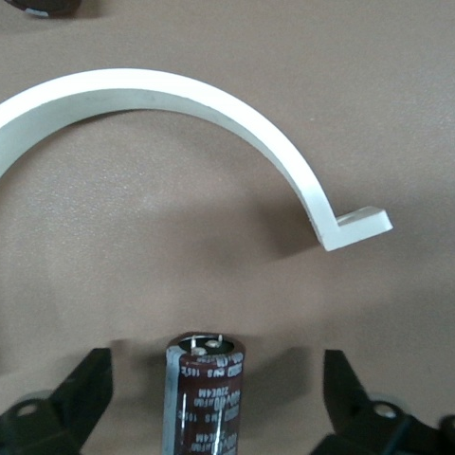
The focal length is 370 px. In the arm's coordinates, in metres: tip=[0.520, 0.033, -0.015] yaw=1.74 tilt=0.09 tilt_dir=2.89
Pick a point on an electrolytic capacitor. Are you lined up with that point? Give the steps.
Electrolytic capacitor: at (205, 398)
Going straight down, the gripper lands at: (217, 370)
Gap right in the picture ≈ -0.003 m
Gap up in the picture ≈ 0.005 m, after correcting for the viewing angle (in raw pixels, the point is below the landing spot)
Picture right, in the arm's axes = (cos(yaw), sin(yaw)) = (cos(1.74), sin(1.74)) = (-0.168, 0.986)
Picture up, in the arm's axes = (-sin(yaw), cos(yaw)) = (-0.986, -0.168)
Move = gap right · picture right + gap up · picture up = -0.003 · (-0.168, 0.986) + 0.005 · (-0.986, -0.168) = (-0.004, -0.004) m
Target = tip + move = (0.520, 0.033) + (-0.004, -0.004) = (0.516, 0.029) m
Distance to move = √((-0.004)² + (-0.004)²) = 0.006 m
Lined up (within 0.02 m)? 0.006 < 0.02, so yes
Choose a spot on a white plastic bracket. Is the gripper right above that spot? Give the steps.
White plastic bracket: at (153, 90)
Going straight down, the gripper lands at: (217, 370)
Gap right in the picture ≈ -0.019 m
Gap up in the picture ≈ 0.113 m
Picture right, in the arm's axes = (cos(yaw), sin(yaw)) = (cos(1.74), sin(1.74)) = (-0.168, 0.986)
Picture up, in the arm's axes = (-sin(yaw), cos(yaw)) = (-0.986, -0.168)
Move = gap right · picture right + gap up · picture up = -0.019 · (-0.168, 0.986) + 0.113 · (-0.986, -0.168) = (-0.108, -0.038) m
Target = tip + move = (0.520, 0.033) + (-0.108, -0.038) = (0.412, -0.005) m
Distance to move = √((-0.108)² + (-0.038)²) = 0.114 m
Lined up (within 0.02 m)? 0.114 ≥ 0.02, so no
